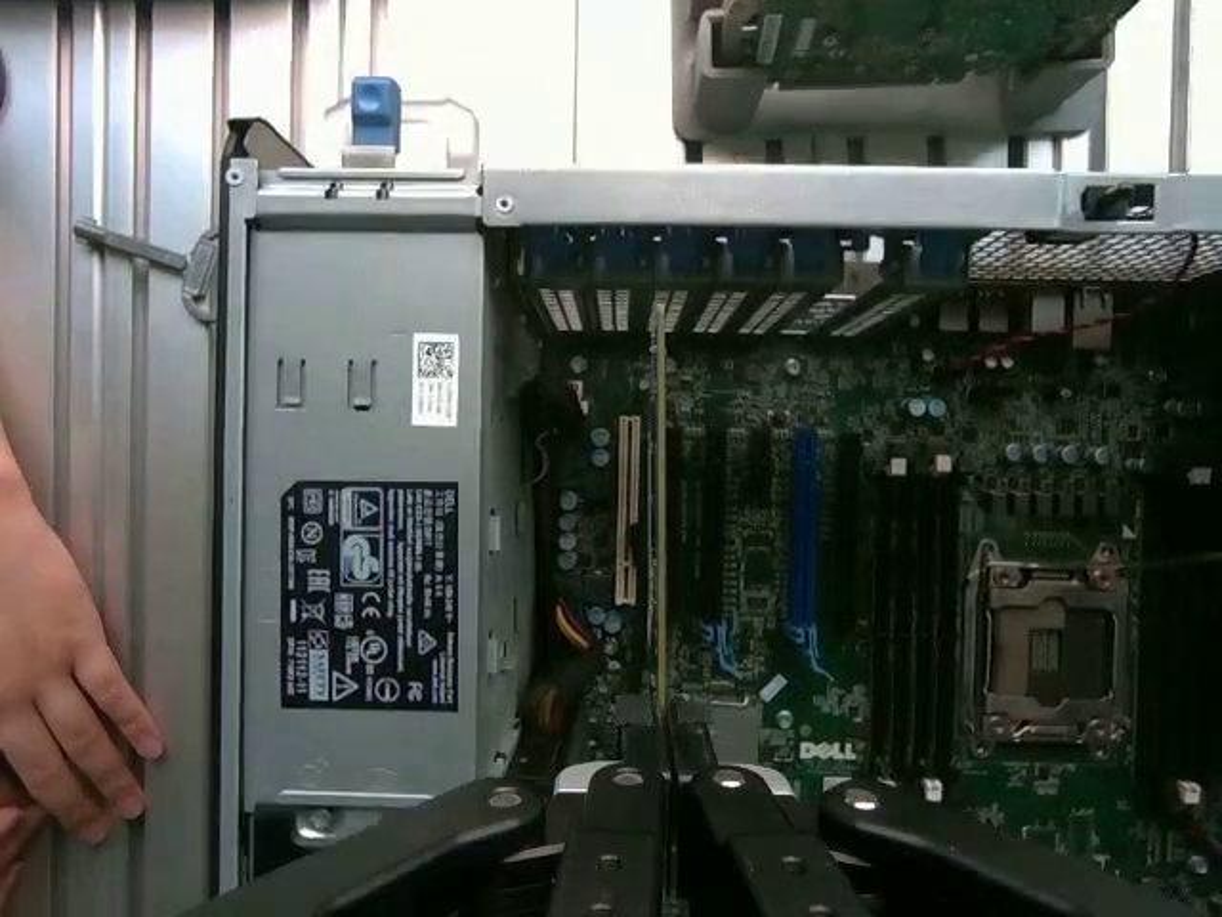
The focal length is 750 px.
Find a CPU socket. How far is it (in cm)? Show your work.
Position in the image: (1045, 625)
Edge pixels: (1047, 564), (1047, 742)
Size in pixels = 742 - 564 = 178 px
True size ≈ 8.3 cm
Distance from the camera = focal length × true size / size in pixels = 750 × 8.3 / 178 = 35.0 cm
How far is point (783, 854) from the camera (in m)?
0.08
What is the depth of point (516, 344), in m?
0.27
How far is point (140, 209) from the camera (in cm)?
37.2
